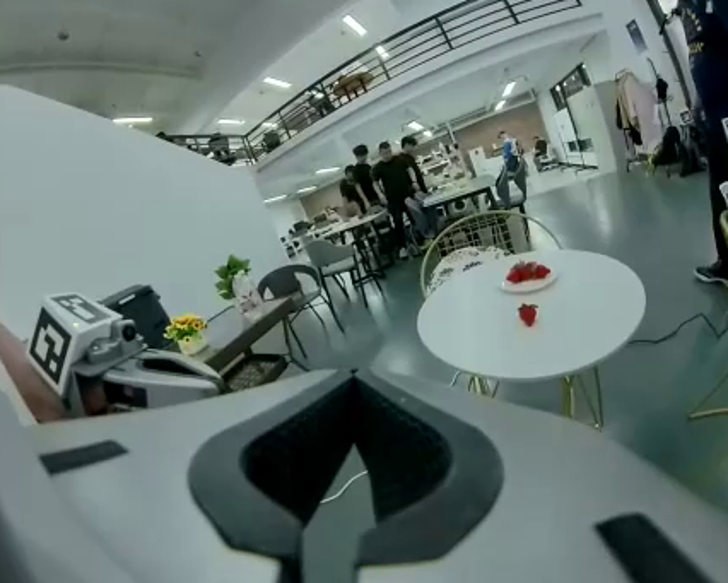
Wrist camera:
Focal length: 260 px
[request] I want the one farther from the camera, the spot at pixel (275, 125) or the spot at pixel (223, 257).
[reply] The spot at pixel (275, 125)
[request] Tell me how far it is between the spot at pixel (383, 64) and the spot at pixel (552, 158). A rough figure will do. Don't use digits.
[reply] Four hundred one centimetres
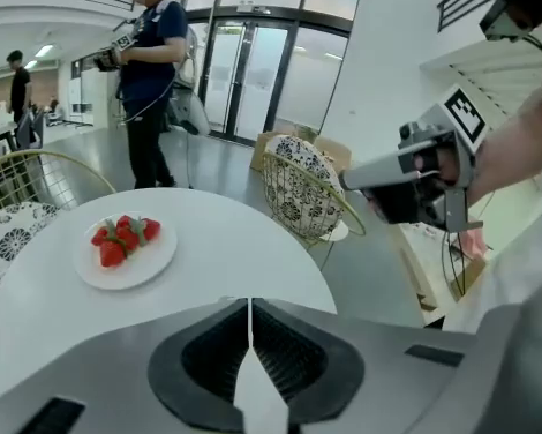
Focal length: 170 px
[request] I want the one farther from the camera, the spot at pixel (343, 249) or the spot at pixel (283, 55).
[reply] The spot at pixel (283, 55)
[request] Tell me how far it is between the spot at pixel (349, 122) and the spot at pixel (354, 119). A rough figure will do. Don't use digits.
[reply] Ten centimetres
